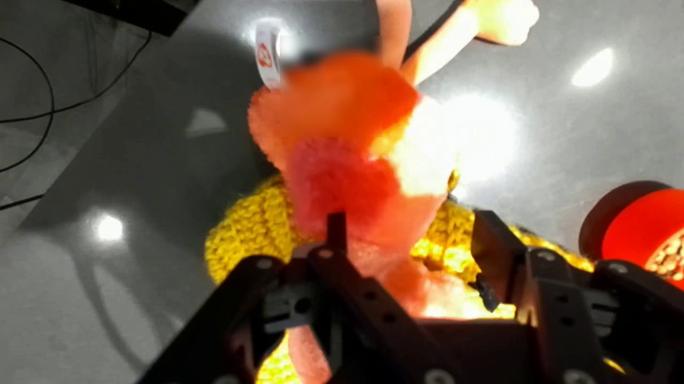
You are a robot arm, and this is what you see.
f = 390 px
The point at column 215, row 317 vs the plush toy near column 336, row 107, which is nearer the lens?
Answer:
point at column 215, row 317
Which one is more in the foreground, the red cup near column 649, row 232 or the point at column 53, row 56?
Answer:
red cup near column 649, row 232
Estimate the distance from the camera to the point at column 426, row 338. (in millimetres) No need to be exact. Just the number.
Answer:
78
how far away is the point at column 506, row 332 from the camera in this shot
(in millimetres) No need to be exact. Just the number.
Answer:
92
Let me know the depth of the point at column 310, row 315. (in millimetres) No need to be exact. Just the number.
Answer:
118
